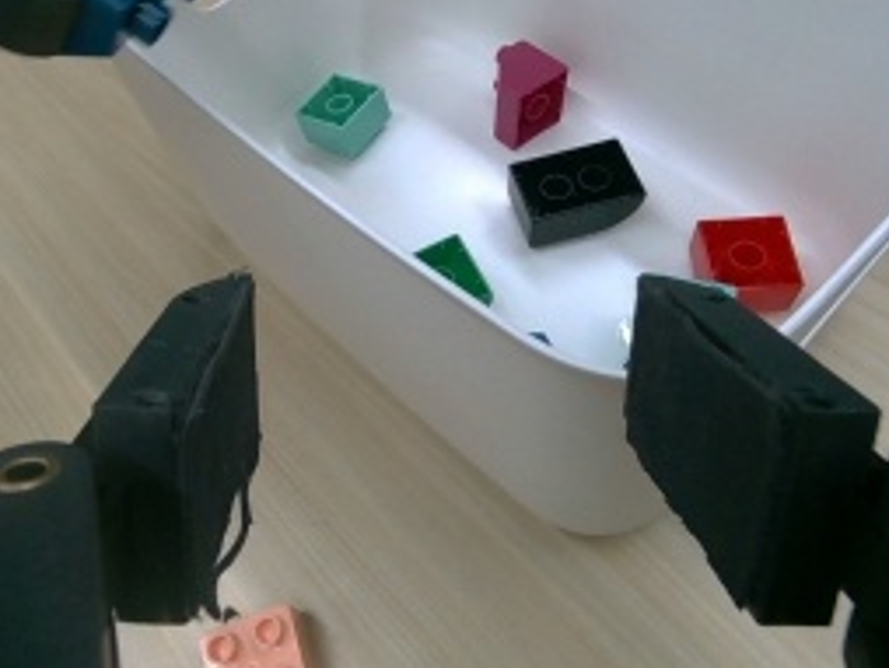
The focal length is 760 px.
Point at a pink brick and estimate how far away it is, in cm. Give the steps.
Pixel: (264, 659)
Endpoints: (206, 667), (302, 651)
Size in pixels = sqrt((302 - 206)**2 + (667 - 651)**2) = 97 px
True size ~ 3.2 cm
Distance from the camera = focal length * true size / size in pixels = 760 * 3.2 / 97 = 25.1 cm
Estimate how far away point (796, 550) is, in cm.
7.2
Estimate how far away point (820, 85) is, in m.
0.262
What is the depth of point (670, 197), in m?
0.327
